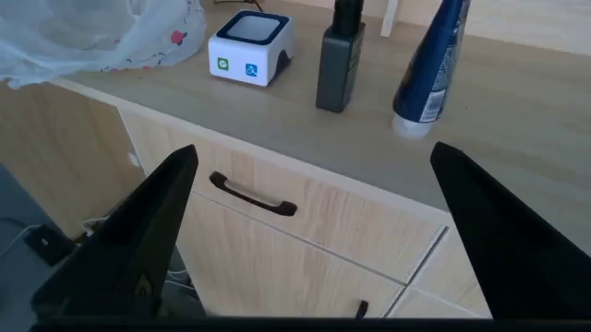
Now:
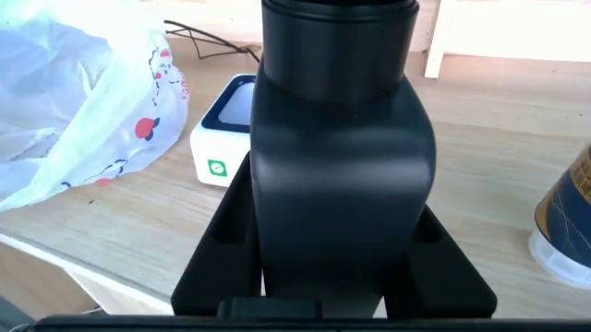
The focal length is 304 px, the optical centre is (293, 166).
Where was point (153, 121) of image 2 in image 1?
[183, 34]
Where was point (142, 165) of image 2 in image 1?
[173, 62]
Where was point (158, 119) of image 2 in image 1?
[186, 33]
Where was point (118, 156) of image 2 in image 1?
[160, 50]
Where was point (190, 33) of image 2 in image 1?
out of view
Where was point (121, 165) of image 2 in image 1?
[160, 58]
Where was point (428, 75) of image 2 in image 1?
[382, 34]
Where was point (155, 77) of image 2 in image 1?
[188, 2]
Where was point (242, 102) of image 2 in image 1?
[243, 26]
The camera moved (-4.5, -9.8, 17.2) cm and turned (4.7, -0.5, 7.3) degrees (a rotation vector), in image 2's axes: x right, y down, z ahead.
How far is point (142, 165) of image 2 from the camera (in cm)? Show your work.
In image 1: (173, 62)
Lens distortion: small
Corrected for the turn = (173, 62) rotated by (-4.7, 0.5, -7.3) degrees = (168, 105)
Parallax in y = 105 - 165 = -60 px
Pixels from centre = 105 - 166 = -61 px
Depth = (focal length * move down - pixels from centre * move ahead) / parallax = (304 * (-9.8) - (-61) * 17.2) / (-60) = (-2979.2 - (-1049.2)) / (-60) = -1930 / (-60) = 32.2 cm
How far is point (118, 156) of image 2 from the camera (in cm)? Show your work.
In image 1: (160, 50)
Lens distortion: small
Corrected for the turn = (160, 50) rotated by (-4.7, 0.5, -7.3) degrees = (155, 95)
Parallax in y = 95 - 156 = -61 px
Pixels from centre = 95 - 166 = -71 px
Depth = (focal length * move down - pixels from centre * move ahead) / parallax = (304 * (-9.8) - (-71) * 17.2) / (-61) = (-2979.2 - (-1221.2)) / (-61) = -1758 / (-61) = 28.8 cm
